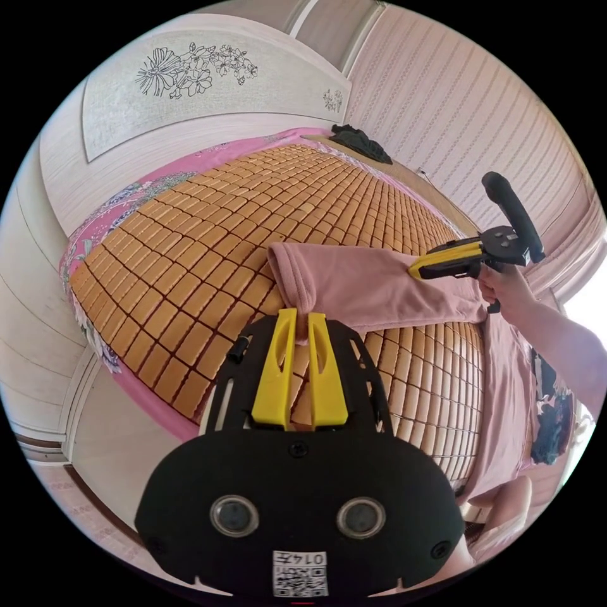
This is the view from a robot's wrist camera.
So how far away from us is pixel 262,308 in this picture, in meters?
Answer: 0.148
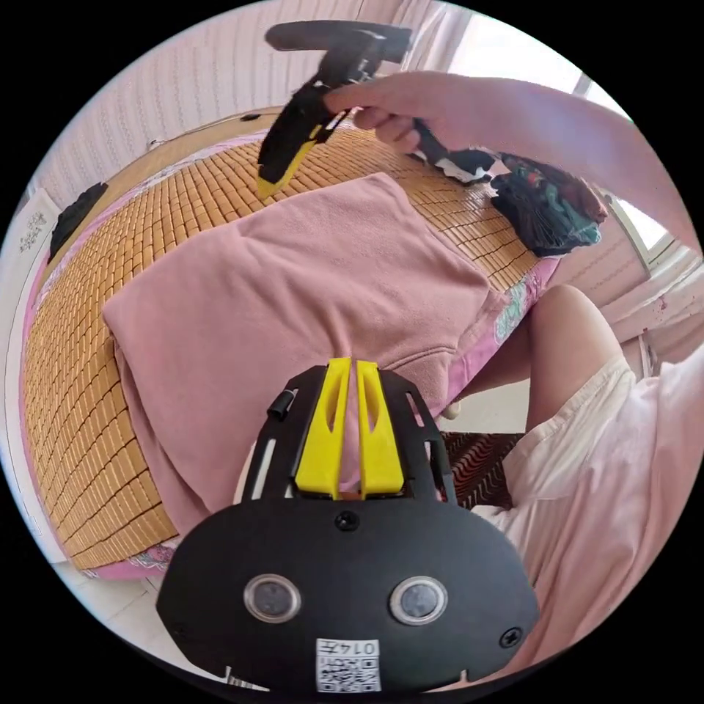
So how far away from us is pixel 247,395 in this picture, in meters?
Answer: 0.171
